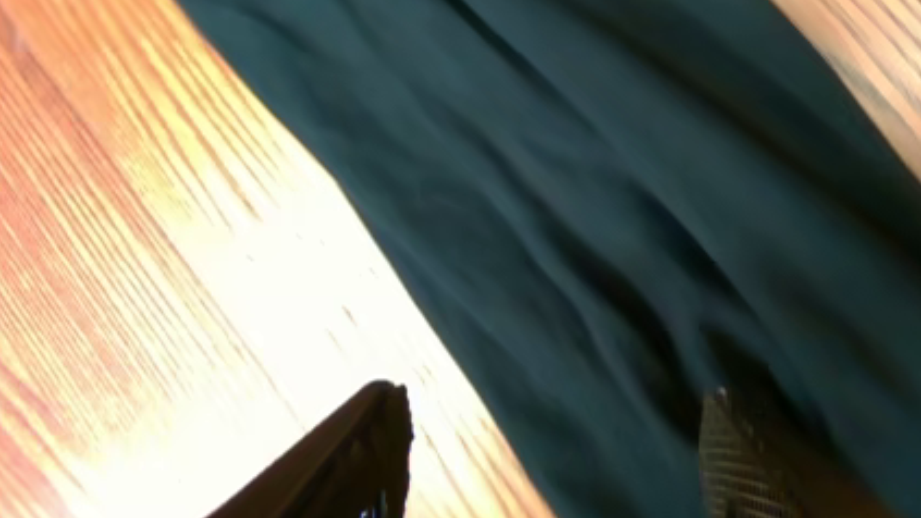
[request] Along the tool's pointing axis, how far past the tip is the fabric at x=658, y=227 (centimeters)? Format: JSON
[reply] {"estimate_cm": 8.9}
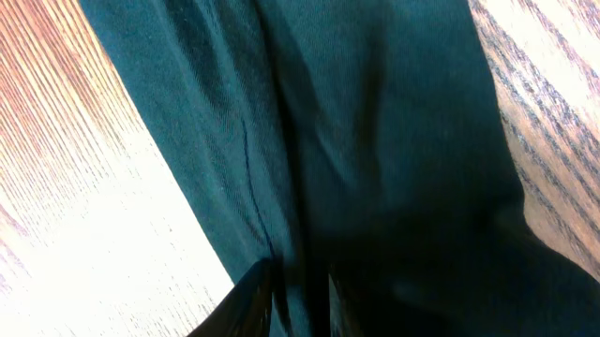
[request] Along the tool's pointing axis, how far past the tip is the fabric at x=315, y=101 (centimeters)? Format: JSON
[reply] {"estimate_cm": 3.8}
